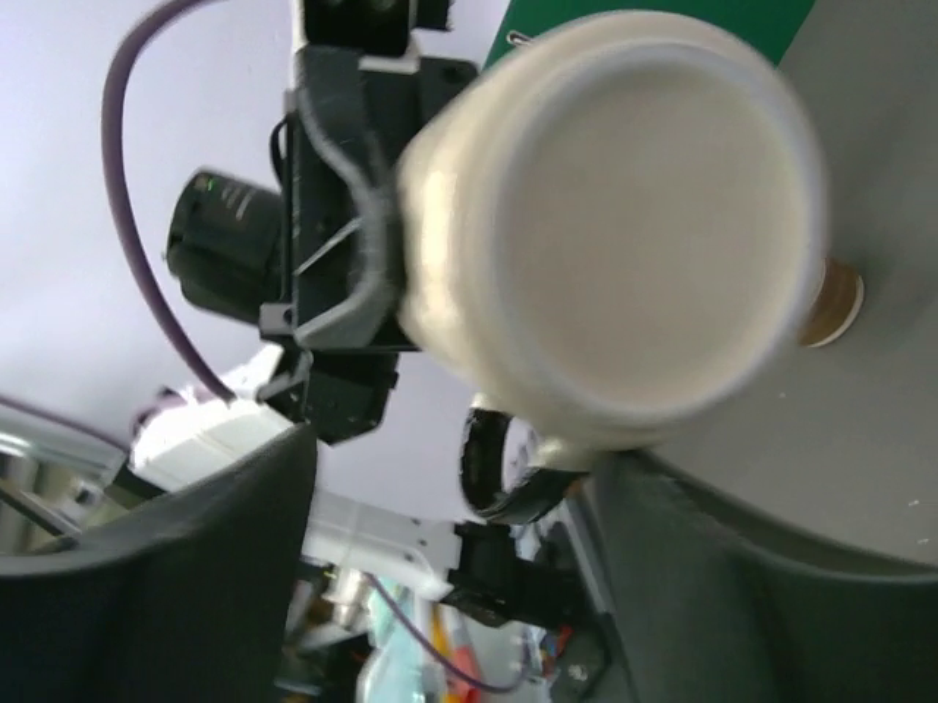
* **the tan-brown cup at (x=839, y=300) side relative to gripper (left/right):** Right
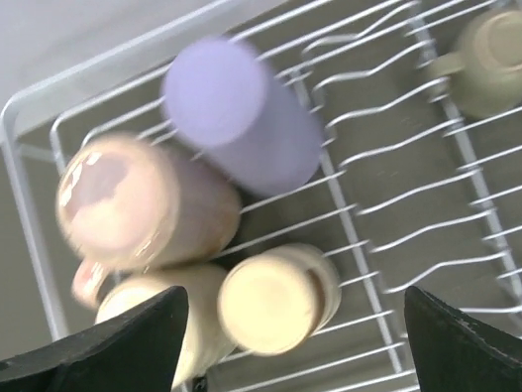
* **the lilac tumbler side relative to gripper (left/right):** Left
